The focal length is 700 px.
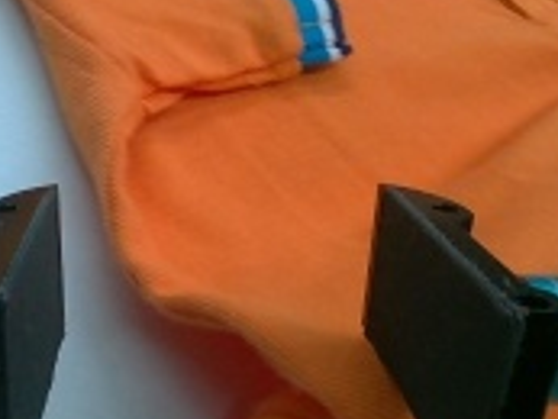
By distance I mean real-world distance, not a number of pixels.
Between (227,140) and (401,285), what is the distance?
0.272 ft

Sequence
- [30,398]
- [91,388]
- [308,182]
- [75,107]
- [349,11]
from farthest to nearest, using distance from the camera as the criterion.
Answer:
1. [349,11]
2. [308,182]
3. [75,107]
4. [91,388]
5. [30,398]

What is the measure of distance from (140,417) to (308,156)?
0.085 meters

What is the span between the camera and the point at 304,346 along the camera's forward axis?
0.382 ft

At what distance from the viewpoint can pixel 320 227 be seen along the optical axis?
173mm

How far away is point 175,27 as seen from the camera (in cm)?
18.0

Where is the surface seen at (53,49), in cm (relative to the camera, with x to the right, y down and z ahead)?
(-5.4, -3.9, 16.3)

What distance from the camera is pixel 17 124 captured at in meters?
0.154

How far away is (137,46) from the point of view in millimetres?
169

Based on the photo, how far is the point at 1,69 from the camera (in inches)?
6.35

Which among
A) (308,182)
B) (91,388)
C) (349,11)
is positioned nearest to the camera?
(91,388)

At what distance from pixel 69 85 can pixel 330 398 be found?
0.095m

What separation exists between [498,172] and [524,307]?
134 millimetres

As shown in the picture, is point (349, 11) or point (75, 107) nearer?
point (75, 107)

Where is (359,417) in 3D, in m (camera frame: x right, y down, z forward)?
(0.012, 0.032, 0.109)

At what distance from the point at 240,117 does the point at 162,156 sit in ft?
0.090

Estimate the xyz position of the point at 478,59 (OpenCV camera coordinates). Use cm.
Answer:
(6.3, -4.8, 24.3)

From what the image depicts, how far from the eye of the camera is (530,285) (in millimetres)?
86

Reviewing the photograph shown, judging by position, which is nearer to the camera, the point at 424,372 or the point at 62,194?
the point at 424,372

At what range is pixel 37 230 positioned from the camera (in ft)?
0.289

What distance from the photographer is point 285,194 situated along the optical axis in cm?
17.5
